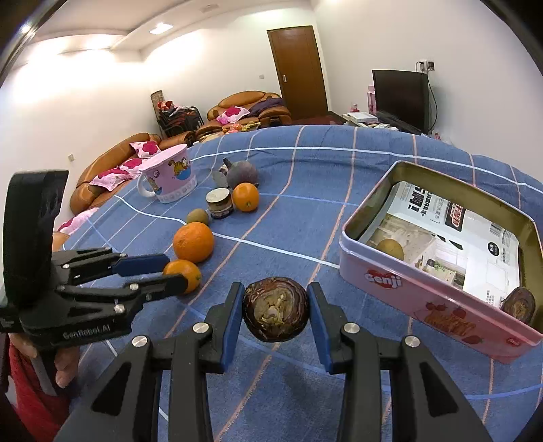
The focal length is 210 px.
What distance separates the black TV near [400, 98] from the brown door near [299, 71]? 116 inches
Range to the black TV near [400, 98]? 45 inches
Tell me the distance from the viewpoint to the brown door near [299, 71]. 123 inches
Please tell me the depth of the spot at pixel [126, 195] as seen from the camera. 15 inches
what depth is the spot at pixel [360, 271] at 6 inches
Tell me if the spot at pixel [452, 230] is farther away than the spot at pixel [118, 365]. yes
